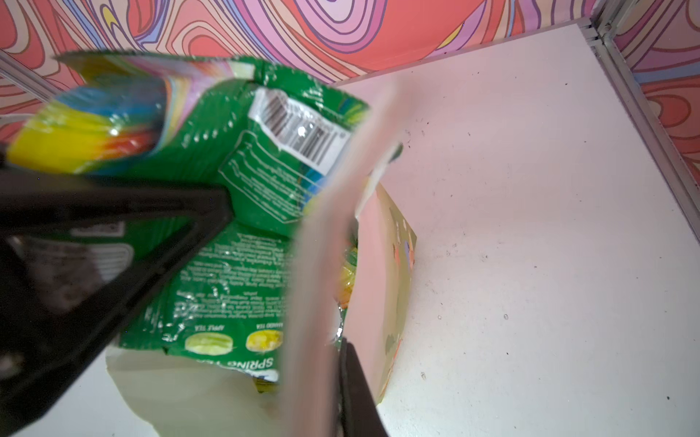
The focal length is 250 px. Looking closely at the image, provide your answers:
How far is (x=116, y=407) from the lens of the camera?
1.375 ft

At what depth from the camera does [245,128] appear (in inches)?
3.28

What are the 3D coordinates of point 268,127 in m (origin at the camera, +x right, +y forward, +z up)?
(-0.023, 0.083, 0.029)

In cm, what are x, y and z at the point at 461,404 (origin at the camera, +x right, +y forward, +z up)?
(14.8, 28.8, -20.7)

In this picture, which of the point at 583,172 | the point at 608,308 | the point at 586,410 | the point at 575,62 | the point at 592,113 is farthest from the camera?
the point at 575,62

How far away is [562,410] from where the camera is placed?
26.2cm

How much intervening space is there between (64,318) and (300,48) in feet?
1.903

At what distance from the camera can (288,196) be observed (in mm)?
92

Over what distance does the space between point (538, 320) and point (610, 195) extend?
0.610 feet

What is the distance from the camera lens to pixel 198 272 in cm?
9.7

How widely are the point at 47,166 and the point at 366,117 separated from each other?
0.314 feet

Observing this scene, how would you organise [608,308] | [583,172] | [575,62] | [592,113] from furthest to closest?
[575,62] > [592,113] > [583,172] > [608,308]

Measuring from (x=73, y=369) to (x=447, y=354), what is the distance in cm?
34.5

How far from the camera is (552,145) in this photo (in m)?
0.365

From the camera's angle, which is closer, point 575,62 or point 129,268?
point 129,268

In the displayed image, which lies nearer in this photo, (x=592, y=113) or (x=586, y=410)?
(x=586, y=410)

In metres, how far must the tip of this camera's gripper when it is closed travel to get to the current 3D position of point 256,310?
0.036

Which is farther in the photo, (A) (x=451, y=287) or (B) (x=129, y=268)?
(A) (x=451, y=287)

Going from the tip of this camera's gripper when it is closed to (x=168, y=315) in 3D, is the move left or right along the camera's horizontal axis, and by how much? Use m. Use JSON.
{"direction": "left", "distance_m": 0.064}

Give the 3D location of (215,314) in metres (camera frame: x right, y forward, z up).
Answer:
(-0.048, 0.098, -0.037)

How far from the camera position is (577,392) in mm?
263

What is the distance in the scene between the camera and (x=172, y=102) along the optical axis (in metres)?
0.077

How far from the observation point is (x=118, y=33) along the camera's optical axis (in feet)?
1.676

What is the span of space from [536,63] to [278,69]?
0.541 metres

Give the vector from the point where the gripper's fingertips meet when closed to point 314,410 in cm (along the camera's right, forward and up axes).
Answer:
(-0.4, -3.1, 0.4)

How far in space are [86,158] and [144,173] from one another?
14 mm

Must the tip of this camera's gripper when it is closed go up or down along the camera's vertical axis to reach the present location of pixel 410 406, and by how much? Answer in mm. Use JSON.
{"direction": "down", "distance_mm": 168}
